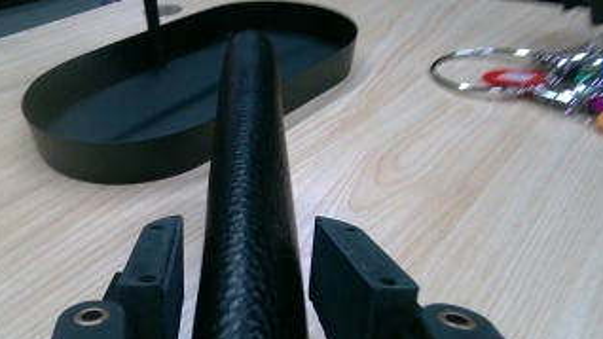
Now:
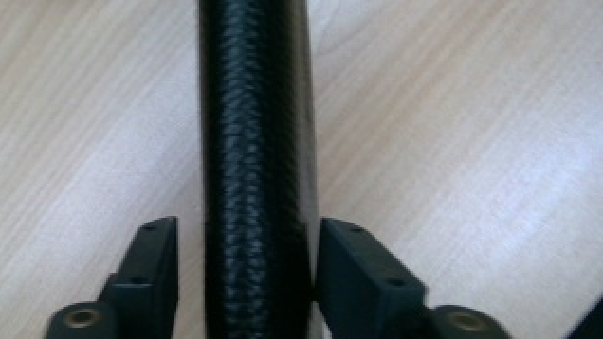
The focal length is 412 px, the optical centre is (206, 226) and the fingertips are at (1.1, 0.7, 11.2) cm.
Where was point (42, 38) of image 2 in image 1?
[67, 224]
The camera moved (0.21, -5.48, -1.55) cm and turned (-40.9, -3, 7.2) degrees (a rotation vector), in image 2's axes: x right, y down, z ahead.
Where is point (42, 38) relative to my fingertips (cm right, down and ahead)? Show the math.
Same point in image 1: (67, 224)
Lens distortion: small
Without the rotation = (67, 224) rotated by (40.9, 3, -7.2) degrees = (32, -104)
Shift in y = -104 - 38 = -142 px
Pixels from centre = -104 - 226 = -330 px
Depth = (focal length × move down - pixels from centre × move ahead) / shift = (412 × (-5.48) - (-330) × (-1.55)) / (-142) = (-2257.76 - 511.5) / (-142) = -2769.26 / (-142) = 19.5 cm
Right of the camera ≈ -7.9 cm
Down from the camera ≈ -9.0 cm
Offset = (right, down, depth) - fingertips = (-7.9, -9.0, 19.5) - (1.1, 0.7, 11.2) = (-9.0, -9.7, 8.3) cm
Between the fingers? no
